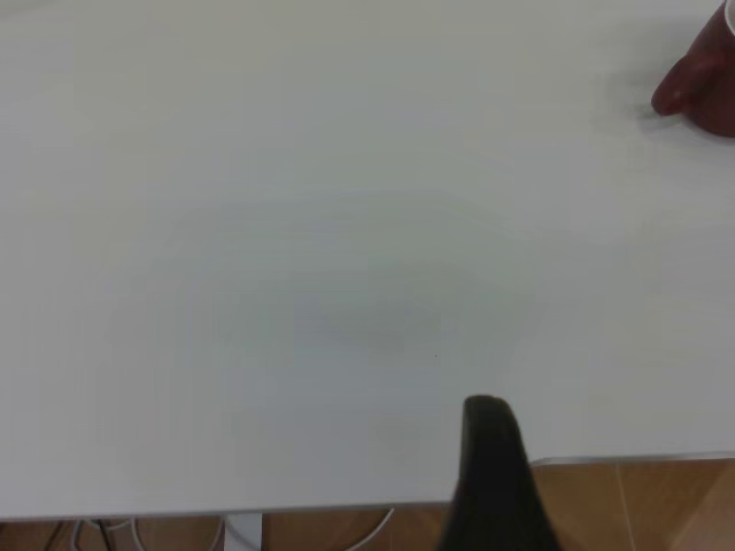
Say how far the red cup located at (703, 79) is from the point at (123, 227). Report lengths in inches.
Around 17.3 in.

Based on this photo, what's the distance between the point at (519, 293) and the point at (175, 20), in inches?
~15.2 in

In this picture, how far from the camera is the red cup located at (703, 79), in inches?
Somewhere near 20.3 in.

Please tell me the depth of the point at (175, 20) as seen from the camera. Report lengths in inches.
It's 24.4 in away.

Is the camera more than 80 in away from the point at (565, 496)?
No

